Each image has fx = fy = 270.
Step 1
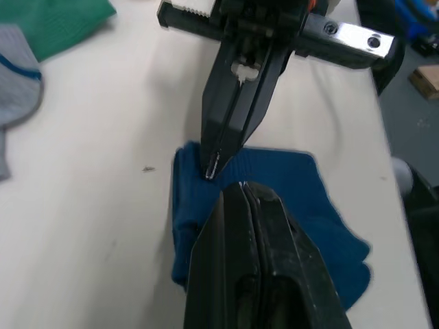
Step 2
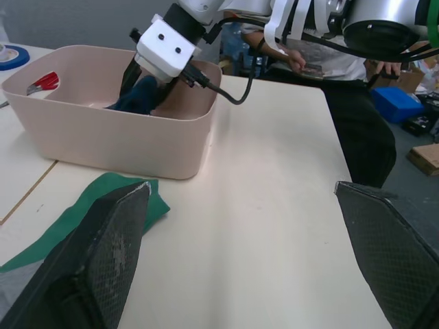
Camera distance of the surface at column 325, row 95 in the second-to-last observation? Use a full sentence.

In camera coordinates, the surface at column 325, row 95 in the second-to-last observation has a depth of 219 mm.

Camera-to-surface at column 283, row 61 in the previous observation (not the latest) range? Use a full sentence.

The surface at column 283, row 61 in the previous observation (not the latest) appears at a camera distance of 133 mm.

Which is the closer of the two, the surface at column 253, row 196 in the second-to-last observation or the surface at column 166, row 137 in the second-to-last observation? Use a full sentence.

Of the surface at column 253, row 196 in the second-to-last observation and the surface at column 166, row 137 in the second-to-last observation, the camera is closer to the surface at column 253, row 196 in the second-to-last observation.

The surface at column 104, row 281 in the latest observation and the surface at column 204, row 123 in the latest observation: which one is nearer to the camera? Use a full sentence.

In the depth comparison of the surface at column 104, row 281 in the latest observation and the surface at column 204, row 123 in the latest observation, the closer one is the surface at column 104, row 281 in the latest observation.

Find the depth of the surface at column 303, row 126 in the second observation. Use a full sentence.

The distance between the lens and the surface at column 303, row 126 in the second observation is 464 mm.

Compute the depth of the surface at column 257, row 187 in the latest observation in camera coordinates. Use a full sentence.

The camera is separated from the surface at column 257, row 187 in the latest observation by 343 mm.

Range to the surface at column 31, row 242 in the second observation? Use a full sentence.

The distance from the camera to the surface at column 31, row 242 in the second observation is 258 mm.

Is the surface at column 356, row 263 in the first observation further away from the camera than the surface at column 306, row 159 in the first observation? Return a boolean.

False

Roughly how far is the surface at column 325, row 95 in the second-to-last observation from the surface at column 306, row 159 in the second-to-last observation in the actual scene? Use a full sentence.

Measured in 3D, the distance from the surface at column 325, row 95 in the second-to-last observation to the surface at column 306, row 159 in the second-to-last observation is 85 mm.

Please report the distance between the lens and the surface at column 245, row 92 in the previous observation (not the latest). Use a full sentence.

The z-distance from the camera to the surface at column 245, row 92 in the previous observation (not the latest) is 126 mm.

